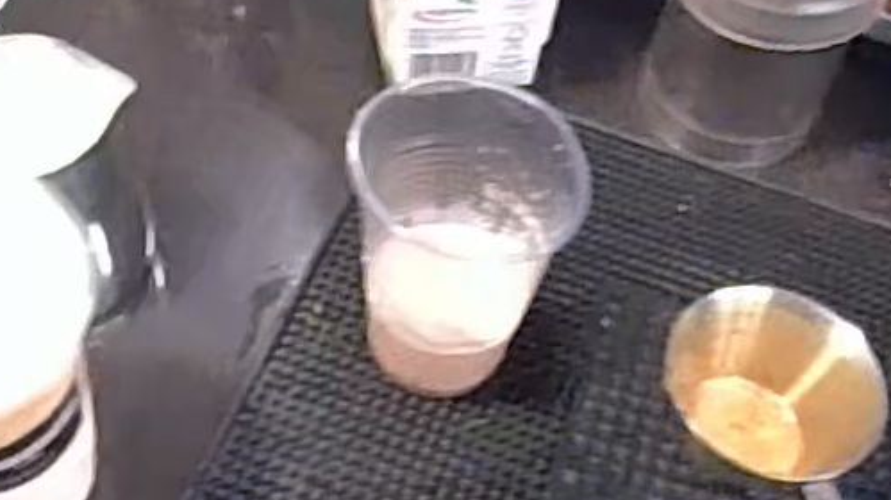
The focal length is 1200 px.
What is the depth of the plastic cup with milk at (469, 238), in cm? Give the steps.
Edge pixels: (459, 78), (459, 396)
True size ≈ 11.7 cm
Apparent size = 396 − 78 = 318 px
Distance = focal length × true size / apparent size = 1200 × 11.7 / 318 = 44.2 cm
